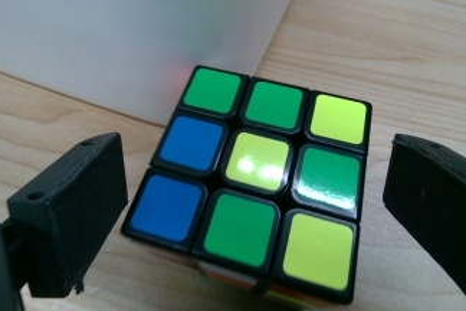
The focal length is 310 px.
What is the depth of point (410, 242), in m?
0.127
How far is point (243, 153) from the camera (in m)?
0.085
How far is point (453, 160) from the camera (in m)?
0.076
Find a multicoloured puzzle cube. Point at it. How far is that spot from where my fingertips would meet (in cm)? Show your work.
Where the fingertips would meet: at (254, 162), depth ≈ 11.2 cm
Multicoloured puzzle cube: at (246, 209), depth ≈ 7.8 cm
Ahead = object depth - fingertip depth = 7.8 - 11.2 = -3.4 cm
Right of the fingertips ≈ -0.5 cm
Down from the fingertips ≈ 0.9 cm
Straight-line distance = √(ahead² + right² + down²) = √((-3.4)² + (-0.5)² + 0.9²) = 3.6 cm
